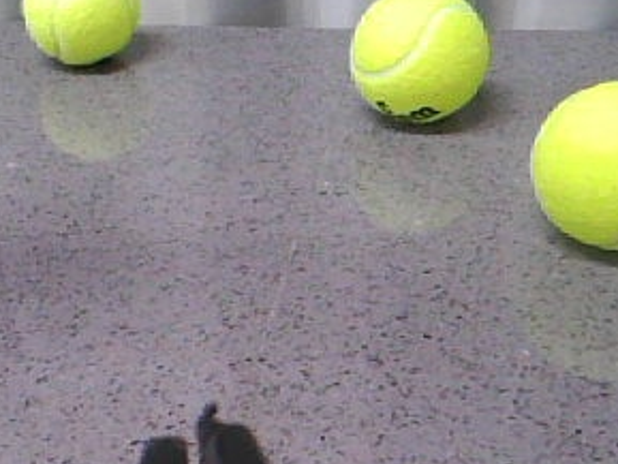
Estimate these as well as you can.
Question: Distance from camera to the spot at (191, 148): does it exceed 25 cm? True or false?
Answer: true

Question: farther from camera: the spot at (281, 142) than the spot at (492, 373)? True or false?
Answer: true

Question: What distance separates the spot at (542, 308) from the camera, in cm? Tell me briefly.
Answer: The camera is 41.2 cm from the spot at (542, 308).

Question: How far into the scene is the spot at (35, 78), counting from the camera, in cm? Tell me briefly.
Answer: Close to 60.7 cm.

